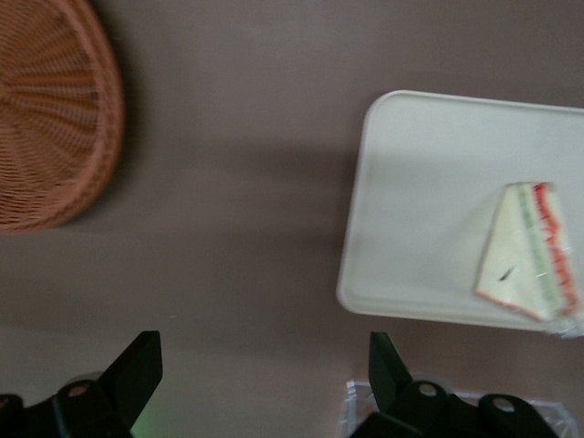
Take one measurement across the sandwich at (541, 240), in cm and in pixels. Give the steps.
Actual span: about 13.3 cm
Opposite edges: (520, 312), (556, 193)
Apparent span = sqrt((556 - 520)^2 + (312 - 193)^2) = 124 px
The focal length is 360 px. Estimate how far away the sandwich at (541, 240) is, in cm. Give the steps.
Distance = focal length * actual span / apparent span = 360 * 13.3 / 124 = 38.6 cm
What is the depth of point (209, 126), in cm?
38.1
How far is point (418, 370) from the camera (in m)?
0.50
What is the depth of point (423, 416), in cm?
9.2
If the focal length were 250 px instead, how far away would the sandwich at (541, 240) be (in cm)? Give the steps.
Distance = focal length * actual span / apparent span = 250 * 13.3 / 124 = 26.8 cm
